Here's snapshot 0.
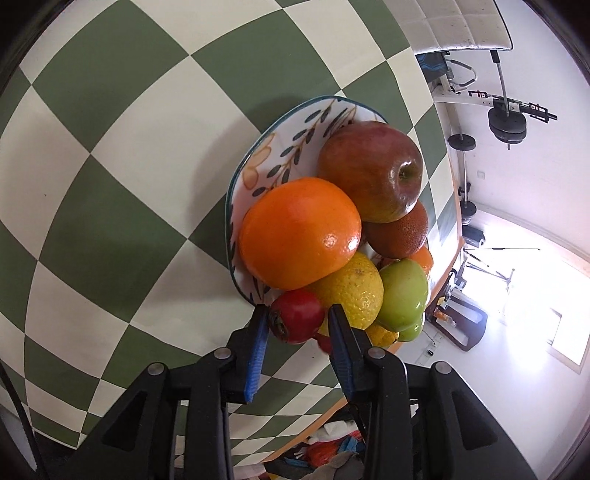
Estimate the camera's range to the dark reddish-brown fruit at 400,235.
approximately 5.9 inches
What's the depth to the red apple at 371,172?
approximately 4.0 inches
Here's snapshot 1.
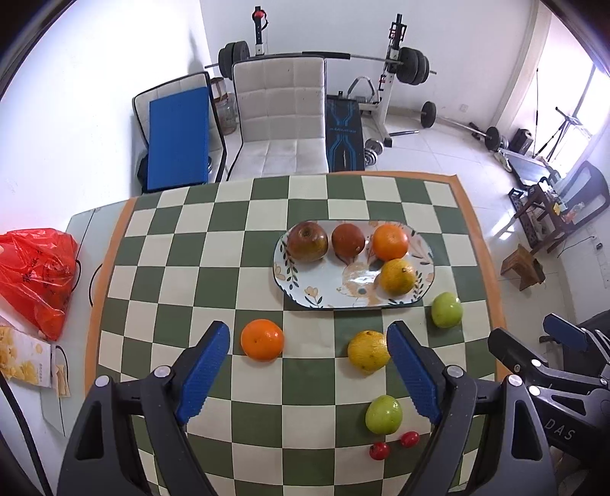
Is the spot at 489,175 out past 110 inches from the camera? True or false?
false
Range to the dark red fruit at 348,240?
approximately 13.9 inches
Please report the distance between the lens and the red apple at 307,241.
approximately 13.5 inches
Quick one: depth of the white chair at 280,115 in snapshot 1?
approximately 35.3 inches
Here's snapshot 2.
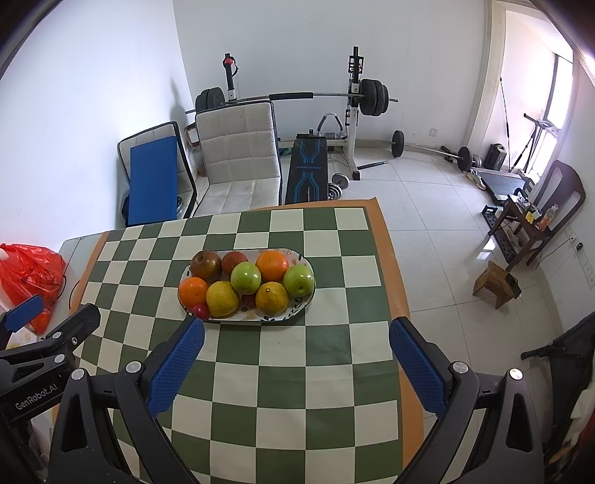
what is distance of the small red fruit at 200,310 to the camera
approximately 14.4 inches
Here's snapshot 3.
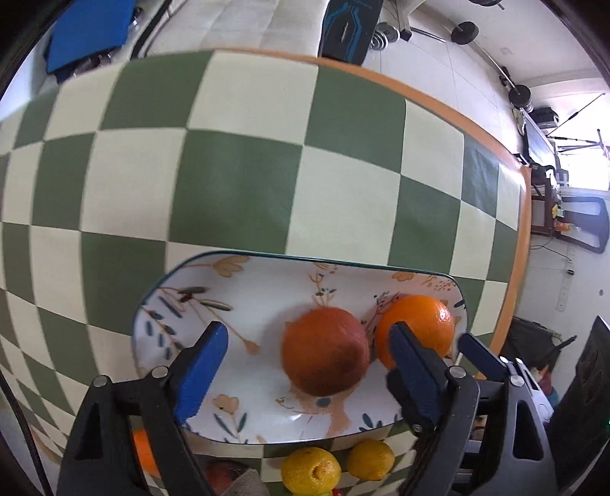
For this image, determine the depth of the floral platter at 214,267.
approximately 5.1 inches
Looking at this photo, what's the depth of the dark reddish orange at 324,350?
approximately 5.2 inches
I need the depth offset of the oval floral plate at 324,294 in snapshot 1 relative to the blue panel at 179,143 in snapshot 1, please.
approximately -16.4 inches
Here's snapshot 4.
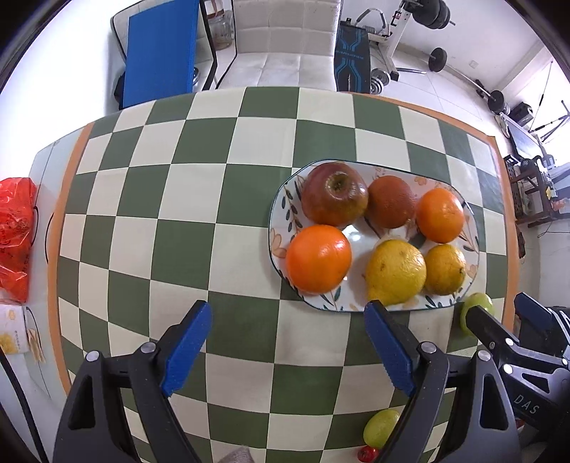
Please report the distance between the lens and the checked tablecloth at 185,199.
approximately 9.3 inches
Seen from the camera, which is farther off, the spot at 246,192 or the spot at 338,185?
the spot at 246,192
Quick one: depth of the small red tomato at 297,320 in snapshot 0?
approximately 4.2 inches
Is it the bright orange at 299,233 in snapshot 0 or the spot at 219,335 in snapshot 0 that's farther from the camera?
the spot at 219,335 in snapshot 0
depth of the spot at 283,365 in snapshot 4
approximately 8.4 inches
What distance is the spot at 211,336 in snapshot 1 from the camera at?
approximately 3.8 inches
